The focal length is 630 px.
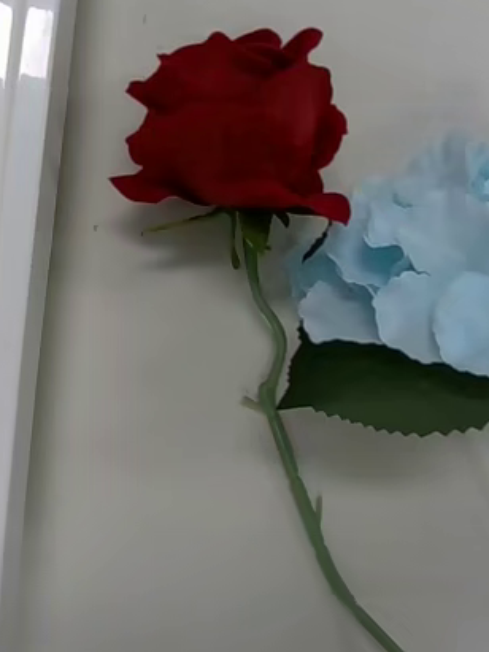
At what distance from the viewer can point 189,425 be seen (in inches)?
10.65

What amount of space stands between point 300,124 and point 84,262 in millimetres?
107

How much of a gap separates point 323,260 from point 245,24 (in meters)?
0.116

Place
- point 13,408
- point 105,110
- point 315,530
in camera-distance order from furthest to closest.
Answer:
point 315,530 → point 105,110 → point 13,408

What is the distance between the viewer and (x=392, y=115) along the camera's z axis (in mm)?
293

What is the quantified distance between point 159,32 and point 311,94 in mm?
94

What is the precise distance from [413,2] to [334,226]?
5.15 inches

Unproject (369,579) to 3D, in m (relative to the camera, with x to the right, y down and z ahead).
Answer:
(0.057, 0.117, 0.295)

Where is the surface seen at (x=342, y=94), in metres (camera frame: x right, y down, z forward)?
(0.046, -0.108, 0.286)

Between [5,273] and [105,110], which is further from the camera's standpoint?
[105,110]

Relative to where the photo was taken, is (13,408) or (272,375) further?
(272,375)

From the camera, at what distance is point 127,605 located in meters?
0.265

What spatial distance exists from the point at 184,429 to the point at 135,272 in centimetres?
7.1

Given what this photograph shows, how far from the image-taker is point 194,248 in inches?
10.61

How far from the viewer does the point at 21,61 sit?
0.212 m

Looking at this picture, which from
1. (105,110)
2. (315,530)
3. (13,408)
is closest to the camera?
(13,408)

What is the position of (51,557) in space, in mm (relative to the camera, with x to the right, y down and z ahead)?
(-79, 95, 257)

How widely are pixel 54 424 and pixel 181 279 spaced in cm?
8.0

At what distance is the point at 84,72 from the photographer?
255 millimetres

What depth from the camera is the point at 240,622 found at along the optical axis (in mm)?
279

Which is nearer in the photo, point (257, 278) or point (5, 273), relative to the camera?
point (5, 273)

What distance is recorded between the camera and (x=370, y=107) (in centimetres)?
29.0

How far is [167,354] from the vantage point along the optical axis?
0.267 metres
